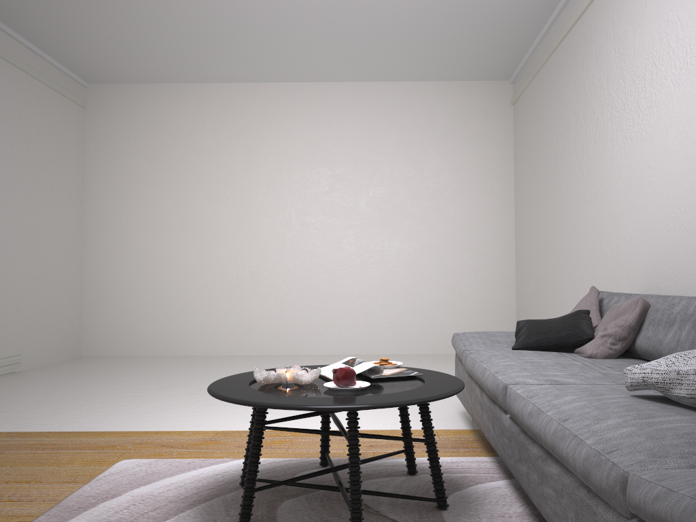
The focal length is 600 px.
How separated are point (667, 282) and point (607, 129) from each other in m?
1.34

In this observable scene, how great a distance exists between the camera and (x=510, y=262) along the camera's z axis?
7.04 meters

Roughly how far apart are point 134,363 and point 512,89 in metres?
5.25

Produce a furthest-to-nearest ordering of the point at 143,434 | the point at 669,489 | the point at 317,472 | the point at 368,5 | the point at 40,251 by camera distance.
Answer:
the point at 40,251 > the point at 368,5 > the point at 143,434 > the point at 317,472 > the point at 669,489

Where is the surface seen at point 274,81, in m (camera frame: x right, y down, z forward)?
(-1.15, -2.12, 7.11)

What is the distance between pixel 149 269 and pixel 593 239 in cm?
497

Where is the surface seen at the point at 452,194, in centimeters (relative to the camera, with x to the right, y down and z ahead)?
(94, -79, 707)

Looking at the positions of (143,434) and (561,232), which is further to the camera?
(561,232)

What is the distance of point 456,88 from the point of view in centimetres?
712

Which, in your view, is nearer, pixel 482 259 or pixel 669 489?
pixel 669 489

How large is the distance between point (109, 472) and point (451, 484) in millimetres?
1447

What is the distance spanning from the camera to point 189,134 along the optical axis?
7.12 m

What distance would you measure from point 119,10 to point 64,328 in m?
3.45

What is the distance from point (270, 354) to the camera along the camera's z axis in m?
7.01

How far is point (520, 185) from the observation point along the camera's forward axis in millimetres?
6785

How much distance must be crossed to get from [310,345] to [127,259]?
2.38m

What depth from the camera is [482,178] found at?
7081 mm

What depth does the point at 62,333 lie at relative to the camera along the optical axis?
21.7 ft

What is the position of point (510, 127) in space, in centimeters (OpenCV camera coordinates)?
(163, -158, 710)

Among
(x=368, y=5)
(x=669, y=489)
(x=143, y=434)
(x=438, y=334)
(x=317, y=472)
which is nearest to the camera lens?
(x=669, y=489)

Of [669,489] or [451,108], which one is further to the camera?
[451,108]

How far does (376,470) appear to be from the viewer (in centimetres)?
256

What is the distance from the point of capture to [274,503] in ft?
7.14
